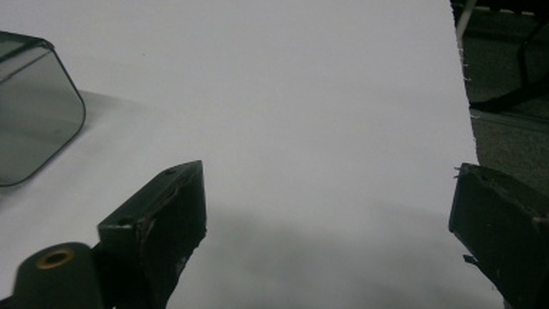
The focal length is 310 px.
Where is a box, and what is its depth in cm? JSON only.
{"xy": [29, 106], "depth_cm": 14.3}
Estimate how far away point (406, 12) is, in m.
0.30
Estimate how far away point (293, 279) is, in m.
0.12
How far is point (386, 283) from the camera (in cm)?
12.2
